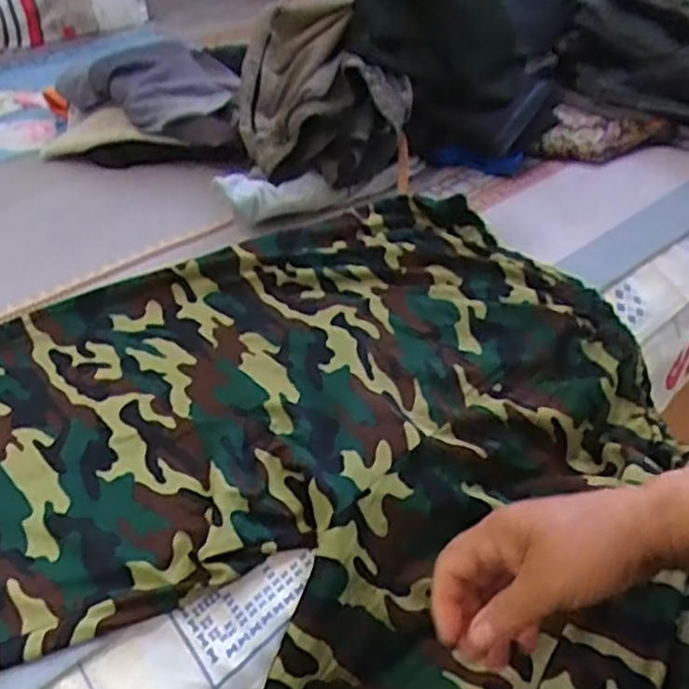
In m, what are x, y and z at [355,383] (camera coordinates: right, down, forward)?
(0.008, 0.030, 0.552)

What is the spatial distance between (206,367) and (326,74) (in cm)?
40.7

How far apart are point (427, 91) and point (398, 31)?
0.097 m

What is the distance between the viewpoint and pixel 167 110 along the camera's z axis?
2.946ft

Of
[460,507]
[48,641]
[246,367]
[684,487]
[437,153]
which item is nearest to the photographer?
[684,487]

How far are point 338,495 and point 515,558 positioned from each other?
0.455 ft

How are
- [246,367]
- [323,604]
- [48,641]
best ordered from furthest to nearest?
[246,367] → [323,604] → [48,641]

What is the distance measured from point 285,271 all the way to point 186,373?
0.480 ft

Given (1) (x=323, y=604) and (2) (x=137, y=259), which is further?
(2) (x=137, y=259)

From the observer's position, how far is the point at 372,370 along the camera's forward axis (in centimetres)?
56.1

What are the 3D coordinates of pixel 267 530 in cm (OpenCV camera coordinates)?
(-4.9, 11.9, 46.2)

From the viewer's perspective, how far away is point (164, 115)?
35.38 inches

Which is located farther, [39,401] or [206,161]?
[206,161]

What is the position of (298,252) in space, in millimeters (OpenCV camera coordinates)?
(-43, -87, 692)

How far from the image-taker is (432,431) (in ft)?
1.770

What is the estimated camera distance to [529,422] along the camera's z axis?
0.570 meters

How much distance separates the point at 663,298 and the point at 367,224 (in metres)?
0.288

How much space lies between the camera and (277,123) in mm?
817

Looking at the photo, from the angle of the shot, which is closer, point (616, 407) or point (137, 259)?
point (616, 407)

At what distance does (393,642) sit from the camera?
1.548ft

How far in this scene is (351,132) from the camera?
790 millimetres

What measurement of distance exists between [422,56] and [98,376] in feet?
1.756

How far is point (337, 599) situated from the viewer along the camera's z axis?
0.453 metres
